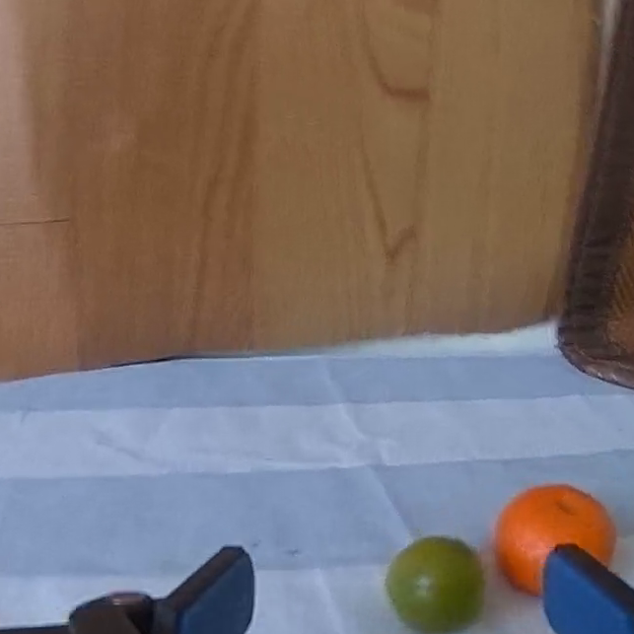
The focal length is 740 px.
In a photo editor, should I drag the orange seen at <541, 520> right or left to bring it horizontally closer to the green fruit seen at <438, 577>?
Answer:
left
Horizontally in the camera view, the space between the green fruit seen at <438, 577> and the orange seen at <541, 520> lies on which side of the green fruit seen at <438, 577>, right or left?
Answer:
right
